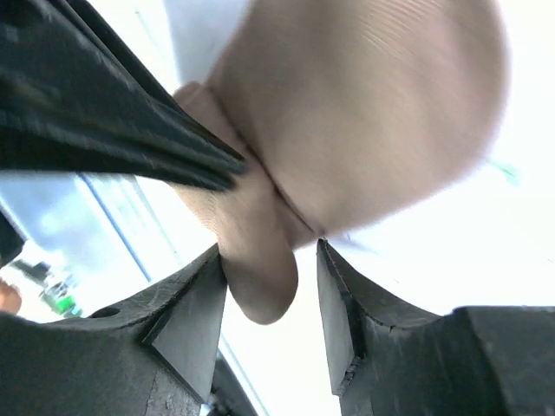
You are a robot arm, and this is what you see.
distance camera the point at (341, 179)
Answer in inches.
4.7 in
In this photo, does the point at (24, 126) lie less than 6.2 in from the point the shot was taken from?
yes
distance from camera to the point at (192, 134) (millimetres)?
102 mm
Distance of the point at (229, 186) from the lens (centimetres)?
12.6 cm
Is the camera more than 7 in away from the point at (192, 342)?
no
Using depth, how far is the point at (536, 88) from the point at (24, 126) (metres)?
0.117 m
